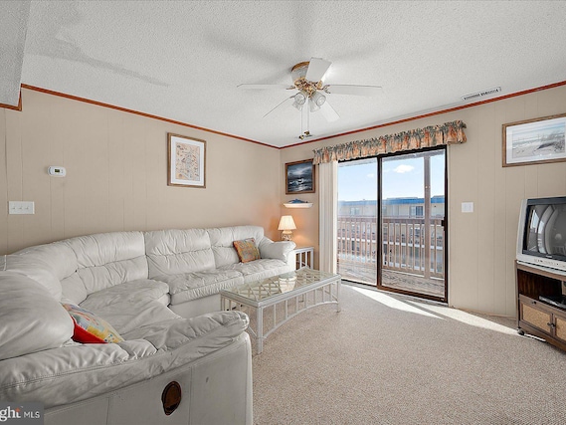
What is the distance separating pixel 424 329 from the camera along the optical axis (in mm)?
2574

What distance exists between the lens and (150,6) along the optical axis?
1.66 m

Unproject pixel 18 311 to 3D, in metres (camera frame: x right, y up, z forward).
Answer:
(-0.74, -0.28, 0.77)

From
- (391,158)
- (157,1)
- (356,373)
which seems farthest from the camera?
(391,158)

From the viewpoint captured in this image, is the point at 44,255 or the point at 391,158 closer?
the point at 44,255

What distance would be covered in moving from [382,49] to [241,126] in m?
2.40

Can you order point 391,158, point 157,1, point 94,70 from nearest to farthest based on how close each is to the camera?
point 157,1 → point 94,70 → point 391,158

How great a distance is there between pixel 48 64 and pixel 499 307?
5.03 meters

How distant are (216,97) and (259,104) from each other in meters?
0.49

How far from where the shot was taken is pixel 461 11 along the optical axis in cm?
161

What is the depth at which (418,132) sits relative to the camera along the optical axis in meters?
3.37

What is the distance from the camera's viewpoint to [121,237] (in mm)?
3014

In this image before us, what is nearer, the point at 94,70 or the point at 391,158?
the point at 94,70

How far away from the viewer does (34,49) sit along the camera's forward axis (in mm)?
2089

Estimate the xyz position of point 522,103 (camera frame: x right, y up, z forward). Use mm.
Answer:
(2573, 1172, 2696)

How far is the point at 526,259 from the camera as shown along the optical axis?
2347mm

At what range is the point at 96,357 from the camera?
0.82m

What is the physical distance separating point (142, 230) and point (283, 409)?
2820mm

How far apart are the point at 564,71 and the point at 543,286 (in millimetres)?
2005

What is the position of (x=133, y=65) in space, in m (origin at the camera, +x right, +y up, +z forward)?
(-1.28, 1.27, 2.31)

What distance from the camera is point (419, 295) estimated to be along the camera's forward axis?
351 centimetres

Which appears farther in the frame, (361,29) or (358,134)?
(358,134)

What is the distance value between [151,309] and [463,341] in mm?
2693
